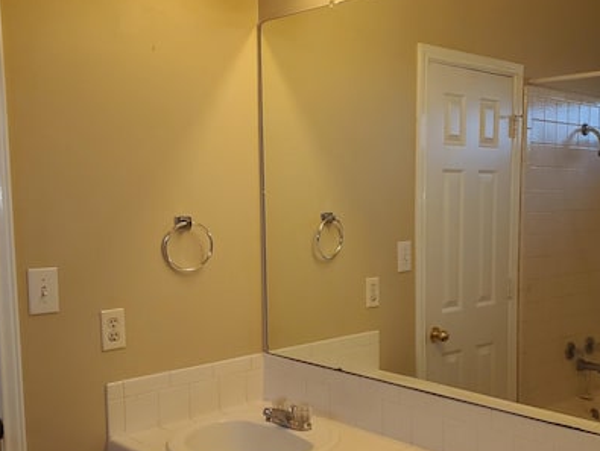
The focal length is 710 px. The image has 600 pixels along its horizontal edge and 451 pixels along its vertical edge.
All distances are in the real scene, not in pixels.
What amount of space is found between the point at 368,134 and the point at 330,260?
0.41 meters

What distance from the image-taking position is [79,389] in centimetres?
192

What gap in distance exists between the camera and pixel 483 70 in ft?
6.02

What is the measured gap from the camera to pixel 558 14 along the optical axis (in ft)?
5.46

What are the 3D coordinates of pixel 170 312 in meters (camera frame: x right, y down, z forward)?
(-0.37, 0.25, 2.08)

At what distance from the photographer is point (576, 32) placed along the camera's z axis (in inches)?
64.6

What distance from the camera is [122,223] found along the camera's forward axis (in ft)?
6.51

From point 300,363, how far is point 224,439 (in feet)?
1.06

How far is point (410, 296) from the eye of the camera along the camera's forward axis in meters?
2.00

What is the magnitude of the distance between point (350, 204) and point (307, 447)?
2.45 feet

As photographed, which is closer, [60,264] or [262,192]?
[60,264]

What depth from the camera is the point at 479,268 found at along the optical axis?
1845 mm

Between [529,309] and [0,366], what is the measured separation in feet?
4.30

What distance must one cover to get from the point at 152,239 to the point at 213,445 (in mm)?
618

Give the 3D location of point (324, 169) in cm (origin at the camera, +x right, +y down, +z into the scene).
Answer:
(8, -17, 226)

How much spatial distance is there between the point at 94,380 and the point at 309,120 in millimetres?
999

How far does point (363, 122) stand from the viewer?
2.16 meters

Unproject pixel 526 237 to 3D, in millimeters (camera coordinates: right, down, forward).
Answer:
(566, 30, 1758)

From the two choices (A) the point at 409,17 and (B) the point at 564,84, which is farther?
(A) the point at 409,17

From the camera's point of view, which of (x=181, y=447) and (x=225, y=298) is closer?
(x=181, y=447)

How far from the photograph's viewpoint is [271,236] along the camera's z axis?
89.9 inches
